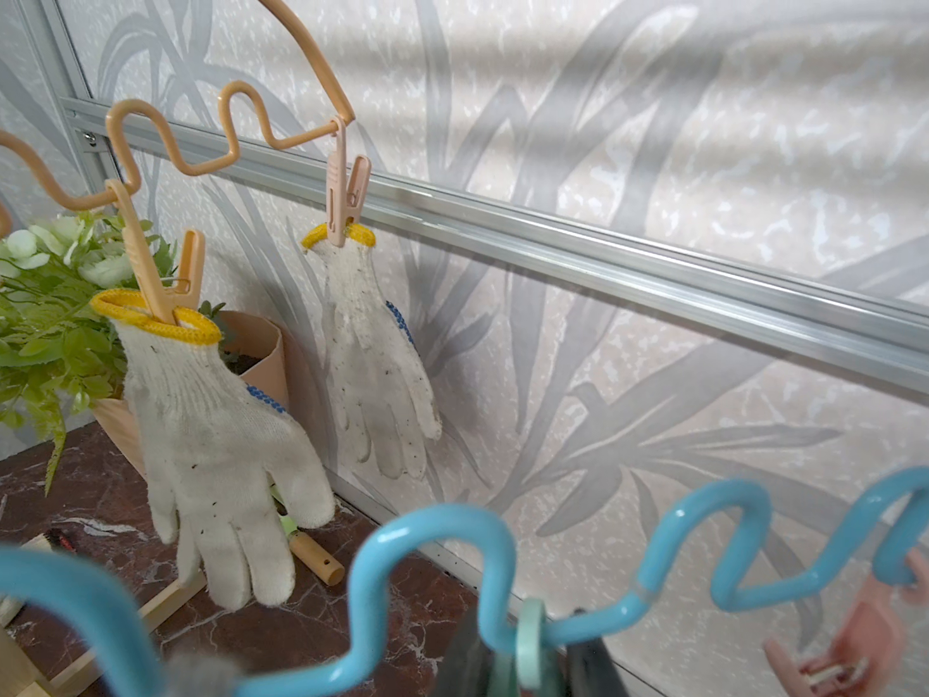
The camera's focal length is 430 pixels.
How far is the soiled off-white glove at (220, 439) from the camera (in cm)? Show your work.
Actual size: about 9.4 cm
Edges: (144, 461), (292, 419)
Size in the image = sqrt((292 - 144)^2 + (461 - 419)^2) = 154 px
Distance = focal length * actual size / size in the image = 430 * 9.4 / 154 = 26.2 cm
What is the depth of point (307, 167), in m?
0.370
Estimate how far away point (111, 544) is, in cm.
49.6
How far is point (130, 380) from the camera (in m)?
0.253
